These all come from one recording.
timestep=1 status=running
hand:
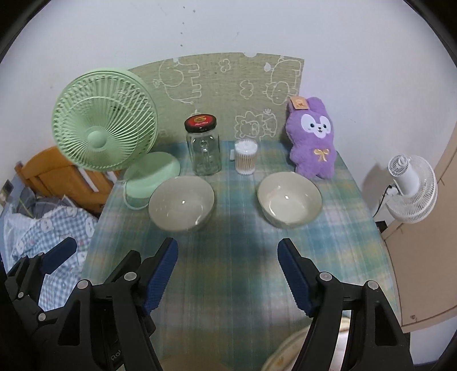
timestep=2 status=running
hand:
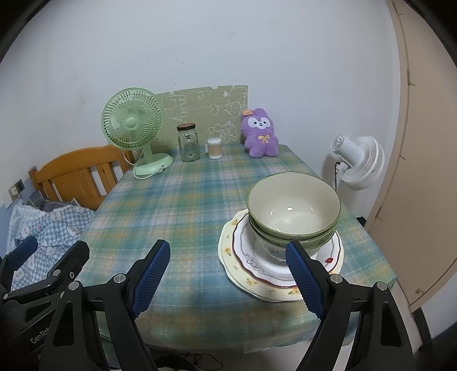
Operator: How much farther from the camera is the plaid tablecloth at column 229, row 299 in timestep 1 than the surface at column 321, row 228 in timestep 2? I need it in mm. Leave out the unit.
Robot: 46
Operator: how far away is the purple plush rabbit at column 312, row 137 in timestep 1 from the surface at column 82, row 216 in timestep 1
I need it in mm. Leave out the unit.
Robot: 972
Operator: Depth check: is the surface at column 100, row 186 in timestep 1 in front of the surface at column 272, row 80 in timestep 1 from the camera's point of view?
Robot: Nope.
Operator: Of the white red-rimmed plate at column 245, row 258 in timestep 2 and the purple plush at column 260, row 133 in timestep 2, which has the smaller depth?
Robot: white red-rimmed plate
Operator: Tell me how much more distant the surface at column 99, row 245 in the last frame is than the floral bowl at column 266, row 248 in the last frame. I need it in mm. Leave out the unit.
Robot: 108
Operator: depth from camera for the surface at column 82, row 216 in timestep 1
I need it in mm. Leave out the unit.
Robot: 631
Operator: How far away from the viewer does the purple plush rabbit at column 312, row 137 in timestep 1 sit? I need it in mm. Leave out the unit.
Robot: 372
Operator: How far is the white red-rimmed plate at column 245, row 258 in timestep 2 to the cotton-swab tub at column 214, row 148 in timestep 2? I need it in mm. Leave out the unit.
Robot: 489
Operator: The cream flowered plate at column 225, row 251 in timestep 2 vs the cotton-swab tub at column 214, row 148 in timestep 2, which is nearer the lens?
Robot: cream flowered plate
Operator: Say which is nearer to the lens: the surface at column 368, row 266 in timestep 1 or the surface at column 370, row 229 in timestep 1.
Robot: surface at column 368, row 266 in timestep 1
